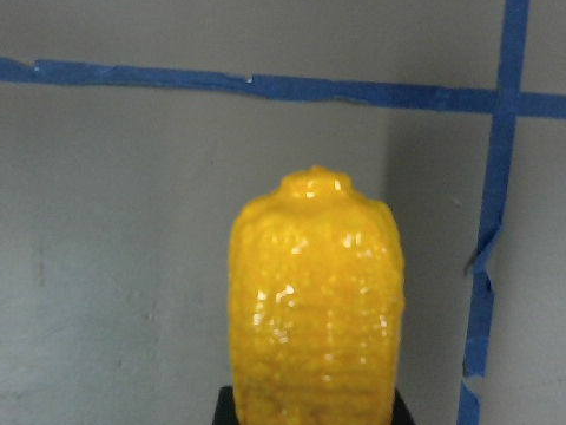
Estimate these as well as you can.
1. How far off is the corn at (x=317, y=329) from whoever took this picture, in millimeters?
124 millimeters, roughly.
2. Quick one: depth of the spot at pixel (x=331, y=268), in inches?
Roughly 5.0 inches from the viewpoint.
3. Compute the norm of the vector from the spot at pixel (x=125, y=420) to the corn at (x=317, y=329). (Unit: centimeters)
16.1 centimeters or so.
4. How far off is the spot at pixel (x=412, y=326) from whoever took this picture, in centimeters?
It's 24.3 centimeters away.
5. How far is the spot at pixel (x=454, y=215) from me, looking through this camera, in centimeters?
Estimated at 23.8 centimeters.
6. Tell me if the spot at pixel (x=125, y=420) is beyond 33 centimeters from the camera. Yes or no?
no
